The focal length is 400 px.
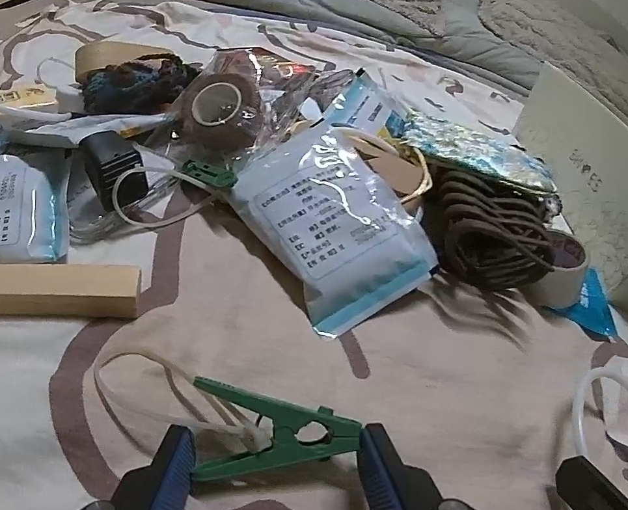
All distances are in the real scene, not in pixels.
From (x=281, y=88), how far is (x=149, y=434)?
26.9 cm

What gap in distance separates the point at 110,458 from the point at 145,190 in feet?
0.402

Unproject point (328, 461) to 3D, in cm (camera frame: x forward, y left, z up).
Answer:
(11.7, -0.6, -6.6)

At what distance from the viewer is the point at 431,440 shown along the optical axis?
0.437 ft

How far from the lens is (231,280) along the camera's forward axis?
16.7 centimetres

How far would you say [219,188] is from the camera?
18.7 centimetres

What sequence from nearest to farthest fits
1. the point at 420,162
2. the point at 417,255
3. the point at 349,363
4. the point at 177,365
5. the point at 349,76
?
the point at 177,365
the point at 349,363
the point at 417,255
the point at 420,162
the point at 349,76

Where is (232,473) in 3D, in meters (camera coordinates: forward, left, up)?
(0.100, 0.023, -0.061)

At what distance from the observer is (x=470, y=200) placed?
19.3 centimetres

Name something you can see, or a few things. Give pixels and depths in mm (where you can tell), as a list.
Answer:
- wooden block [32,290]: 121 mm
- pale rubber band [145,383]
- white ring [615,432]
- brown bandage roll [220,107]: 211 mm
- green plastic clip [281,432]: 105 mm

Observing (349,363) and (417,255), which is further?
(417,255)

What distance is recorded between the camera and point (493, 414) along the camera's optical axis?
14.9 cm

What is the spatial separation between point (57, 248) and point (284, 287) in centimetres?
10.3

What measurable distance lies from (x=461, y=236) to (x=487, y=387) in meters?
0.070

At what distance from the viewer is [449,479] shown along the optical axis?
122 millimetres

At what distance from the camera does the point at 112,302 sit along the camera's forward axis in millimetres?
132

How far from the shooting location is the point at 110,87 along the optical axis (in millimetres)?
232

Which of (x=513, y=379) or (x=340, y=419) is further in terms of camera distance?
(x=513, y=379)
